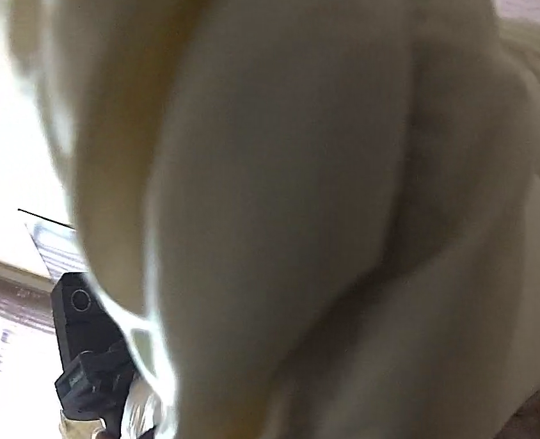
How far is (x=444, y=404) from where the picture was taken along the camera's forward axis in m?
0.044

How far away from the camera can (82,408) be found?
0.308 meters

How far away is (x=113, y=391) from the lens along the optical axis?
0.320m

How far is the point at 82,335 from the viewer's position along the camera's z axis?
364 mm

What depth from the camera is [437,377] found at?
4.5cm

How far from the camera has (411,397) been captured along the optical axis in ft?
0.147

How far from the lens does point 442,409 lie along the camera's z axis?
0.044 metres

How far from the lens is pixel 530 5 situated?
16.2 centimetres
